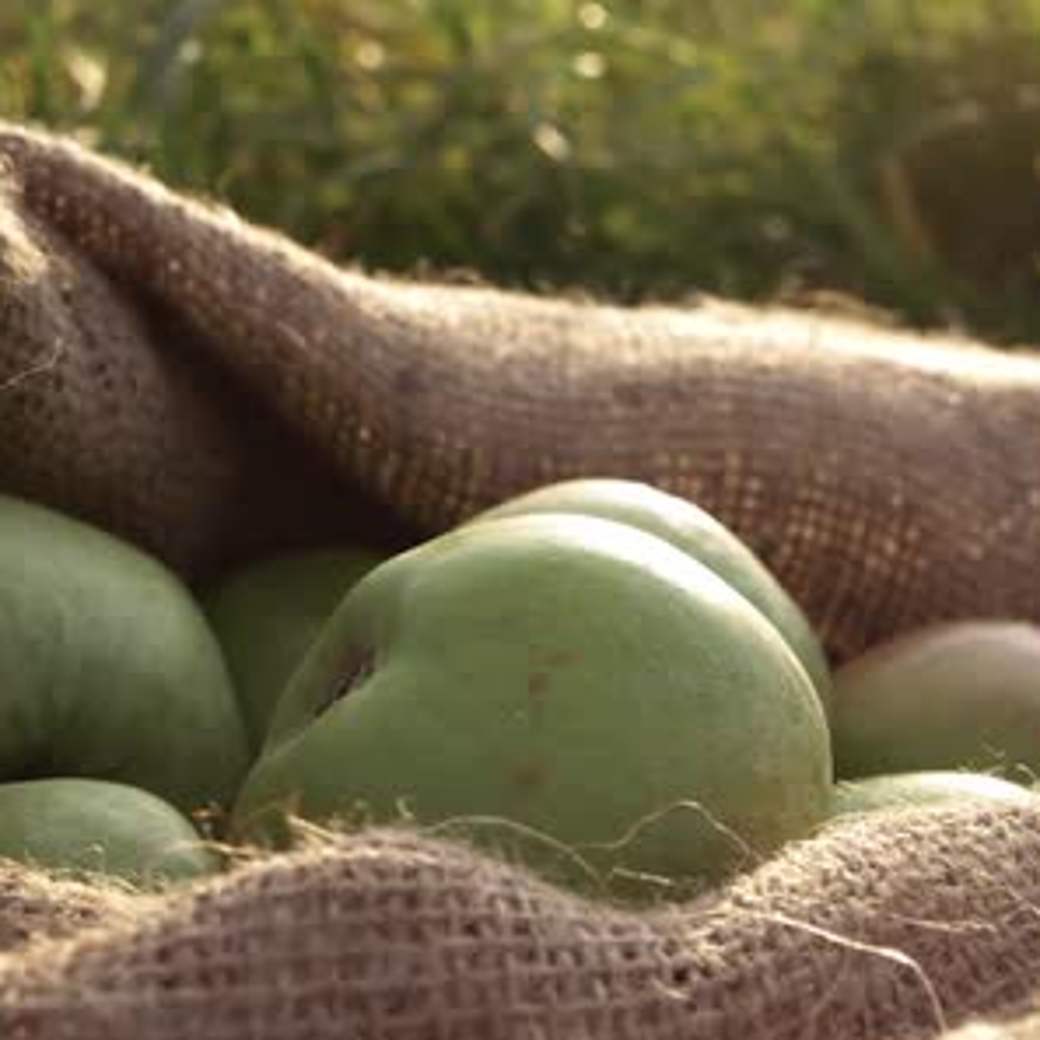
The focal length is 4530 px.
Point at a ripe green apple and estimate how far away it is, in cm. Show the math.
Pixel: (551, 712)
Edge pixels: (285, 691), (824, 733)
Span in pixels = √((824 − 285)² + (733 − 691)²) = 541 px
Actual span ≈ 7.1 cm
Distance = focal length × actual span / span in pixels = 4530 × 7.1 / 541 = 59.5 cm
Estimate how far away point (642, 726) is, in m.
0.59
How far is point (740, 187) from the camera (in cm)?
96.4
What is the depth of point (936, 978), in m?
0.57
